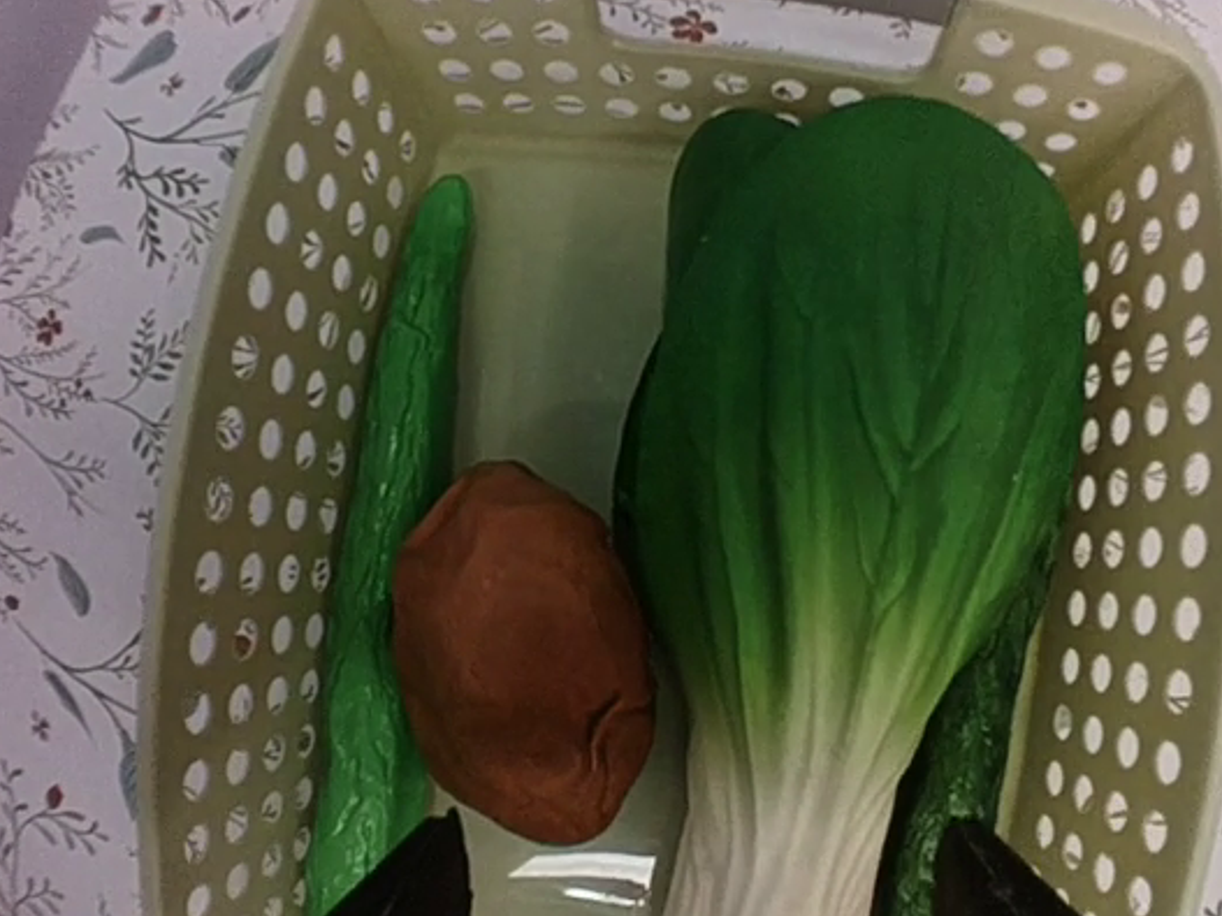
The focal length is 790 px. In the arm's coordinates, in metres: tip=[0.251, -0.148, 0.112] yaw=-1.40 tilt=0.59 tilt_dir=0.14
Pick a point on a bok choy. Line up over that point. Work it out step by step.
Bok choy: at (835, 471)
Going straight down, the gripper lands at: (698, 756)
Offset right in the image ≈ 0.025 m
Offset up in the image ≈ 0.057 m
Image right, in the arm's axes = (cos(yaw), sin(yaw)) = (cos(-1.40), sin(-1.40)) = (0.170, -0.985)
Image up, in the arm's axes = (-sin(yaw), cos(yaw)) = (0.985, 0.170)
Move = offset right * image right + offset up * image up = 0.025 * (0.170, -0.985) + 0.057 * (0.985, 0.170) = (0.060, -0.015) m
Target = tip + move = (0.251, -0.148) + (0.060, -0.015) = (0.311, -0.163) m
Length of the move = sqrt(0.060^2 + (-0.015)^2) = 0.062 m
Lined up already (within 0.02 m)? 0.062 >= 0.02, so no
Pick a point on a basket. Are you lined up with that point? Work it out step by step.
Basket: at (1148, 379)
Going straight down, the gripper lands at: (698, 756)
Offset right in the image ≈ 0.104 m
Offset up in the image ≈ 0.080 m
Image right, in the arm's axes = (cos(yaw), sin(yaw)) = (cos(-1.40), sin(-1.40)) = (0.170, -0.985)
Image up, in the arm's axes = (-sin(yaw), cos(yaw)) = (0.985, 0.170)
Move = offset right * image right + offset up * image up = 0.104 * (0.170, -0.985) + 0.080 * (0.985, 0.170) = (0.096, -0.089) m
Target = tip + move = (0.251, -0.148) + (0.096, -0.089) = (0.347, -0.237) m
Length of the move = sqrt(0.096^2 + (-0.089)^2) = 0.131 m
Lined up (within 0.02 m)? 0.131 >= 0.02, so no
